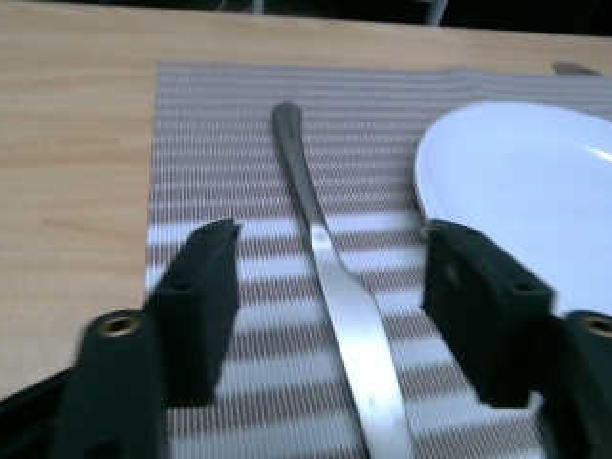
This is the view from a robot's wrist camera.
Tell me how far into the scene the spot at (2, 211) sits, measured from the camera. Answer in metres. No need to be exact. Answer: 0.17 m
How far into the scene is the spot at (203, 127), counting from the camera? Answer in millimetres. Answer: 235 mm
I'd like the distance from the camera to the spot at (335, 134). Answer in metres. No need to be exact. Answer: 0.25 m
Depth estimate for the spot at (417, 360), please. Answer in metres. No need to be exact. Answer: 0.16 m
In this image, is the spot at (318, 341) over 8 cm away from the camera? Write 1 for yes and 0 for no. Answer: 1
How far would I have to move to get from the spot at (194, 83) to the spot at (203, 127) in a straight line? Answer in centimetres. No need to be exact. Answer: 5 cm
